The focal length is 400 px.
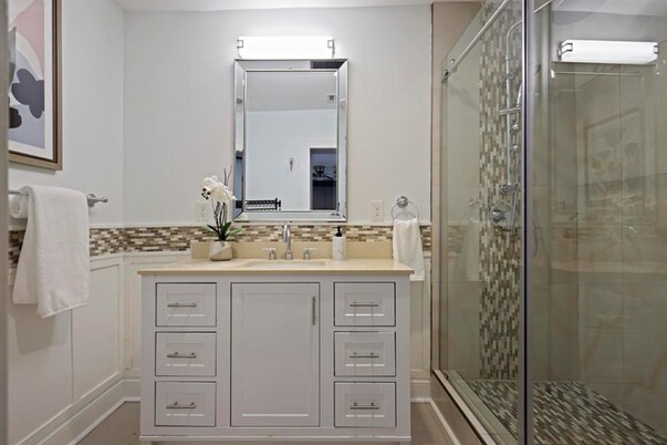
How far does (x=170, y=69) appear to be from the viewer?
2261 mm

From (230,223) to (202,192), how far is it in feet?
0.76

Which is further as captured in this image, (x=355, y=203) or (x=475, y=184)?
(x=355, y=203)

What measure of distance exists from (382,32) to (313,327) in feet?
5.39

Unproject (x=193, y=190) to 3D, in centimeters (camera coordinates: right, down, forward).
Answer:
(-80, -18, 227)

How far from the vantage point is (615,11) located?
4.60 feet

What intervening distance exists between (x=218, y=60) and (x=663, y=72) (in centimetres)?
202

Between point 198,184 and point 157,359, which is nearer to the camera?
point 157,359

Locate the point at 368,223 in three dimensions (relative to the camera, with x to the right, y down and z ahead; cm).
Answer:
(20, 0, 226)

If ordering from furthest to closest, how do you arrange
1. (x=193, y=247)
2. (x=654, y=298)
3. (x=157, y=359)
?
1. (x=193, y=247)
2. (x=157, y=359)
3. (x=654, y=298)

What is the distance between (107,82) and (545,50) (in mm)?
2083

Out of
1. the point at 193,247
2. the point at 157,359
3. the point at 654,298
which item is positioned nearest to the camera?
the point at 654,298

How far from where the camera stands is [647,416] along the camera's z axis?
1474 mm

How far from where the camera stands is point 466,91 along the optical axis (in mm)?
1949

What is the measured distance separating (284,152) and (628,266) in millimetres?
1644

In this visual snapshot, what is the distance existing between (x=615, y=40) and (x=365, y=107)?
3.81ft

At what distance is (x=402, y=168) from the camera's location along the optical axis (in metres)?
2.27

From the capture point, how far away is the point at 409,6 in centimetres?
225

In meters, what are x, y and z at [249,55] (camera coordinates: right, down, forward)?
(-0.47, -0.93, 2.24)

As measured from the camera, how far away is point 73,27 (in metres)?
1.86

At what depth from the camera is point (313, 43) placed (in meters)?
2.22

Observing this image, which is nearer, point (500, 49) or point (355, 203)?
point (500, 49)

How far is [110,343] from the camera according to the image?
2.15 metres
